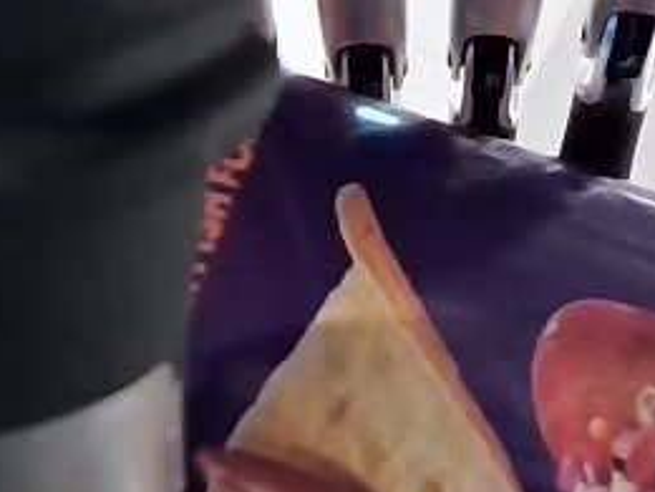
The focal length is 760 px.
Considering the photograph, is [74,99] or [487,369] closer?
[74,99]

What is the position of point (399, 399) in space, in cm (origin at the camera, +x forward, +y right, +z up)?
(10.1, 1.0, -2.0)

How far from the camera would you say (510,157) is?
0.111m

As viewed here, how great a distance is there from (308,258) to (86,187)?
1.98 inches

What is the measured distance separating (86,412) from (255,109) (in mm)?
29

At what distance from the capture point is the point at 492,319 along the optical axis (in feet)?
0.334

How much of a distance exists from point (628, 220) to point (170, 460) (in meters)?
0.073

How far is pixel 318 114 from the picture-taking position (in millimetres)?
106

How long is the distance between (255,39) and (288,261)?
4.6cm

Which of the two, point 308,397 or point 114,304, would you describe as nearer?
point 114,304

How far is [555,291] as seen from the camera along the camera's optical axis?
103 mm

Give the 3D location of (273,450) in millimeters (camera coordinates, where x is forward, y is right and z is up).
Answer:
(100, -7, -27)

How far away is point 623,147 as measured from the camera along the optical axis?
143mm

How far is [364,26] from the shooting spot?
14.0 centimetres

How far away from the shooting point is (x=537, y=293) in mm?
103

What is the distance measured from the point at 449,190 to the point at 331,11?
0.167 feet

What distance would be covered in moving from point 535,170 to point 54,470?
0.077 m

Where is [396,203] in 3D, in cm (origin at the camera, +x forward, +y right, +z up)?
(10.4, 1.0, 0.6)

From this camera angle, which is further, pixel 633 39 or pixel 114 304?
pixel 633 39

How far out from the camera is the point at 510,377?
3.97 inches

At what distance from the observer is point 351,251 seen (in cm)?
10.2
